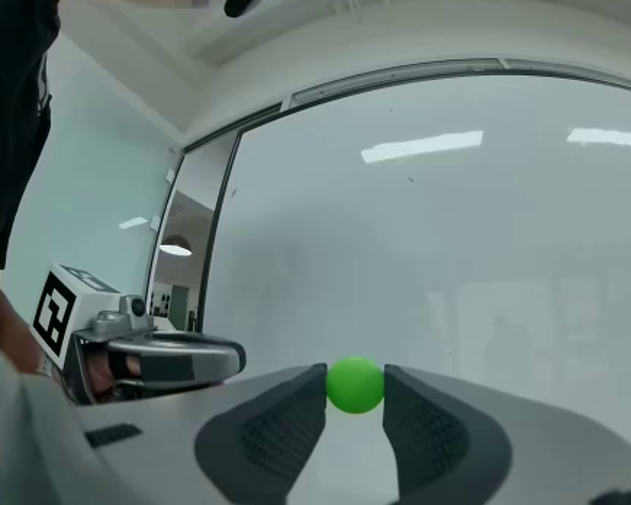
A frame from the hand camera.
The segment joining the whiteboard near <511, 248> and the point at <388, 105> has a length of 0.350 metres.
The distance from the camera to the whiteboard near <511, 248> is 0.219 metres.
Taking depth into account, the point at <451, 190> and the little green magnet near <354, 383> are 0.300 metres apart.
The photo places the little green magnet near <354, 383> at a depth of 0.096 metres.
